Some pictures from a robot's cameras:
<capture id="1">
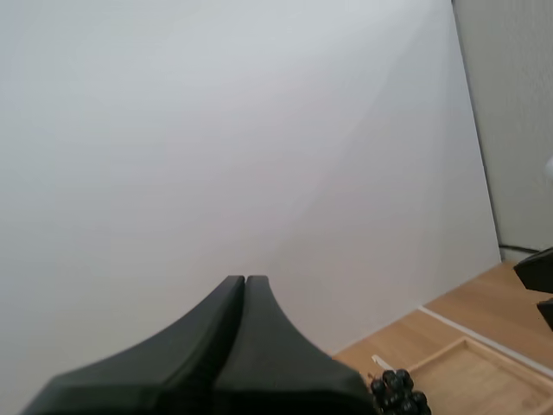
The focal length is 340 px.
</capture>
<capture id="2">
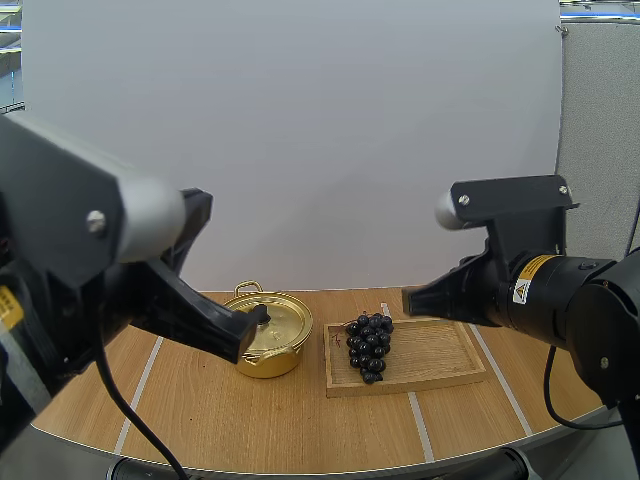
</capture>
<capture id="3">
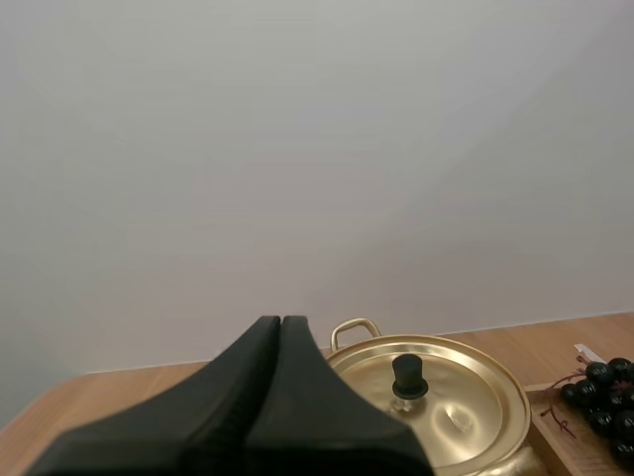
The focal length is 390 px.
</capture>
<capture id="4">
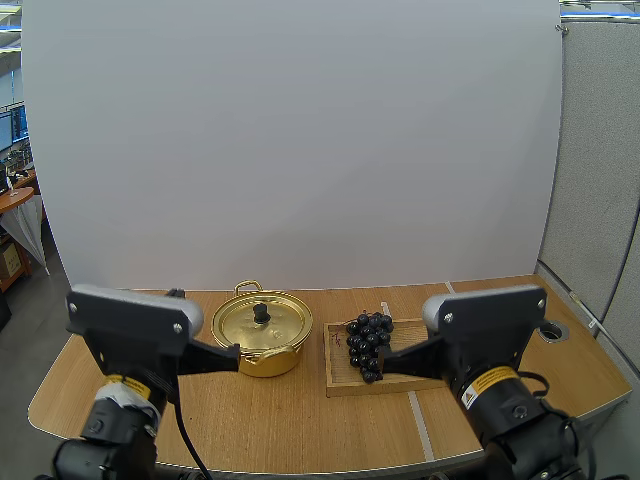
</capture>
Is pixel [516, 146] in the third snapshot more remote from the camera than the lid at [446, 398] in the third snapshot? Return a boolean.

True

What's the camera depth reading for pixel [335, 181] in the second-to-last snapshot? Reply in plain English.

Pixel [335, 181] in the second-to-last snapshot sits about 453 mm away.

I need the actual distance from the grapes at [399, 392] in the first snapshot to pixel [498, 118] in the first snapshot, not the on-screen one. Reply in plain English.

About 578 mm, straight-line.

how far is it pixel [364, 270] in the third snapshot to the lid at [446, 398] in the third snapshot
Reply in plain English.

Best guess: 214 mm.

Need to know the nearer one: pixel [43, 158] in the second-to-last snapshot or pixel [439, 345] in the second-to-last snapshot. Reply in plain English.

Closer: pixel [439, 345] in the second-to-last snapshot

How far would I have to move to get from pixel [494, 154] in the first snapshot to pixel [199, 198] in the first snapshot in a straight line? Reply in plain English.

That's roughly 633 mm.

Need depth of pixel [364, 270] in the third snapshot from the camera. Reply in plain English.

It's roughly 487 mm from the lens.

